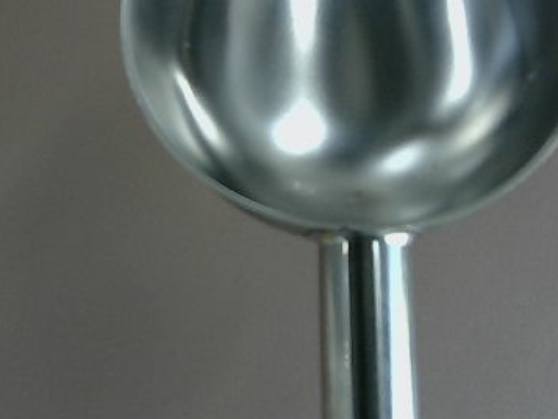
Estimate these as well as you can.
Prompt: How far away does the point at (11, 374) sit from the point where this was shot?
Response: ~33.3 centimeters.

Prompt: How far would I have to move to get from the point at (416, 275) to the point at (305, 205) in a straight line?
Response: ~19.9 centimeters.

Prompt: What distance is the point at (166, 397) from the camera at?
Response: ~33.3 centimeters.

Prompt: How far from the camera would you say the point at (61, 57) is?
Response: ~34.2 centimeters.

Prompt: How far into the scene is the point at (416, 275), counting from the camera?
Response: ~33.7 centimeters.

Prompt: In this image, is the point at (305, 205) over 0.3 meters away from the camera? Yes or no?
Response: No.

